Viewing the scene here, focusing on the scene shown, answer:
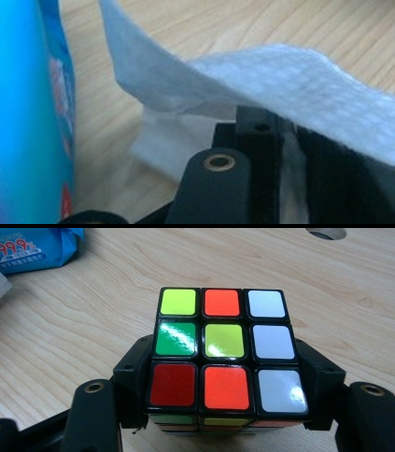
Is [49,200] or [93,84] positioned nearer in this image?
[49,200]

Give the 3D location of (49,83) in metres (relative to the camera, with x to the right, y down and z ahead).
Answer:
(-0.042, -0.009, 0.115)

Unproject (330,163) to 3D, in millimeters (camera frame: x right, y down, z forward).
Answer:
(26, 10, 71)

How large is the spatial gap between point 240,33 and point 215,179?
12.9cm

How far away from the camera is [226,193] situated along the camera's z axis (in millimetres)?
63

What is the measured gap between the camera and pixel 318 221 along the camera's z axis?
0.243ft

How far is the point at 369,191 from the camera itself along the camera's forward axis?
2.47 inches

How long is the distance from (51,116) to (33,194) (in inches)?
0.93

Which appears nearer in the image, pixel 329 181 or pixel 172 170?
pixel 329 181

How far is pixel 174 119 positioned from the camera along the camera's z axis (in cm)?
13.9

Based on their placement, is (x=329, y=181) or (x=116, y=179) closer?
(x=329, y=181)

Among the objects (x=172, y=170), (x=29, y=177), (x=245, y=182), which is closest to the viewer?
(x=245, y=182)

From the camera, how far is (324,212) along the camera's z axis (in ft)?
0.240

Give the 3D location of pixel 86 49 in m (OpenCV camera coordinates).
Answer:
(-0.049, -0.028, 0.175)

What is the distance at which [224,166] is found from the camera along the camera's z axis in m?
0.070

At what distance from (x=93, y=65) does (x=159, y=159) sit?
5.7cm

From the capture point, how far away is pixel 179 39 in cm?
18.1

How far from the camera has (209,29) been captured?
0.607 feet

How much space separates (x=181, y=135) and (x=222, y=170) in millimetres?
69

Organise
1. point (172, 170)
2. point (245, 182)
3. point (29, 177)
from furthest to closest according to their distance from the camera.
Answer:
point (172, 170)
point (29, 177)
point (245, 182)

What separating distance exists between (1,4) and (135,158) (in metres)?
0.069

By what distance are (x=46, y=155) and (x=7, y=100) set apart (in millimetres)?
19

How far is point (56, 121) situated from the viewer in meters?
0.118
